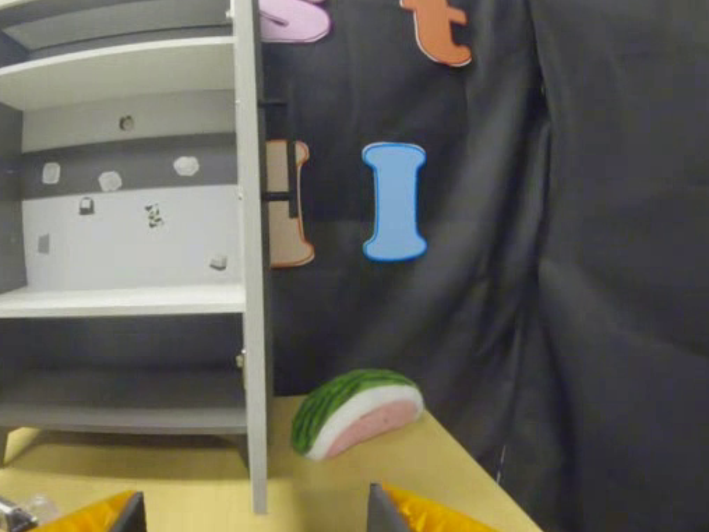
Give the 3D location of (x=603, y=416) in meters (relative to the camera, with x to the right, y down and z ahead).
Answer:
(0.645, 0.387, 0.935)

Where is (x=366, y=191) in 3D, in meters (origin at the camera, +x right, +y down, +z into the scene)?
(0.032, -0.192, 1.018)

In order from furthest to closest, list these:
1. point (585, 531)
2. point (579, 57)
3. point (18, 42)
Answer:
point (579, 57) > point (585, 531) > point (18, 42)

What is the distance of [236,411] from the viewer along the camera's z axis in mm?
734

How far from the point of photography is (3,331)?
0.63 meters

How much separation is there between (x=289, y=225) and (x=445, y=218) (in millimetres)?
383

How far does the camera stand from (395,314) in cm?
106.9

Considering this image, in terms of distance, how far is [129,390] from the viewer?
74.8cm

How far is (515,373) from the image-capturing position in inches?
47.24

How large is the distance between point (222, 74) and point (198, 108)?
0.12 metres

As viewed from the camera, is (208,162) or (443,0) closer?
(208,162)

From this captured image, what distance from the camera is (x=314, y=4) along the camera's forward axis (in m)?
0.93

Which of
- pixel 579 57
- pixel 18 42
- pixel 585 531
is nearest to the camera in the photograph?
pixel 18 42

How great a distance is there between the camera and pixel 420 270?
1.08 m

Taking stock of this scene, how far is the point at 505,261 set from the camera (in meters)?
1.14

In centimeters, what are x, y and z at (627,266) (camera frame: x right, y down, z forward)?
(65.4, -2.0, 92.1)

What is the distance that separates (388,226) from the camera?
1043 millimetres

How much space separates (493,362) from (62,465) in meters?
1.08

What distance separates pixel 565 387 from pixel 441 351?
36.4 cm

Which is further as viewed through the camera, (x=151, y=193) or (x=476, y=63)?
(x=476, y=63)

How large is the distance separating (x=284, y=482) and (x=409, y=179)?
0.78 meters

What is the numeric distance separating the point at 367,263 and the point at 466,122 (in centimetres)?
48.9
